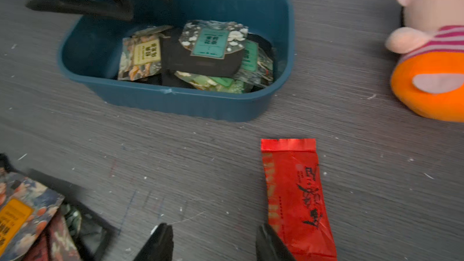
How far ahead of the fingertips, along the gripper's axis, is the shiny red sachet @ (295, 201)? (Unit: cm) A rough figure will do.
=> Approximately 6cm.
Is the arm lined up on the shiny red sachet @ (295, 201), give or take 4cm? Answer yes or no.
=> no
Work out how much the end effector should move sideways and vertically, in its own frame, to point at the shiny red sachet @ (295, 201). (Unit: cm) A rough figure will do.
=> Right 7cm / down 5cm.
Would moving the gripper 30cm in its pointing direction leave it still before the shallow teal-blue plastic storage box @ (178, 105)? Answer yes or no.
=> no
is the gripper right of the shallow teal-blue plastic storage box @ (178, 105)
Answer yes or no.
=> yes
